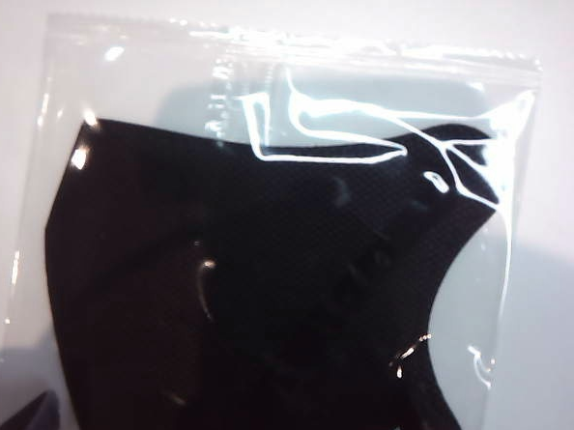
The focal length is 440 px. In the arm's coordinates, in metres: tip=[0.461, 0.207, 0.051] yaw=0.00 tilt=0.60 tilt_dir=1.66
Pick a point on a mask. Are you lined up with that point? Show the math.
Mask: pixel (246, 320)
Going straight down, the gripper lands at: (231, 396)
Gap right in the image ≈ 0.004 m
Gap up in the image ≈ 0.017 m
Image right, in the arm's axes = (cos(yaw), sin(yaw)) = (cos(0.00), sin(0.00)) = (1.000, 0.000)
Image up, in the arm's axes = (-sin(yaw), cos(yaw)) = (0.000, 1.000)
Move = gap right * image right + gap up * image up = 0.004 * (1.000, 0.000) + 0.017 * (0.000, 1.000) = (0.004, 0.017) m
Goal = tip + move = (0.461, 0.207) + (0.004, 0.017) = (0.465, 0.224) m
Distance to move = sqrt(0.004^2 + 0.017^2) = 0.017 m
Lined up (within 0.02 m)? 0.017 < 0.02, so yes
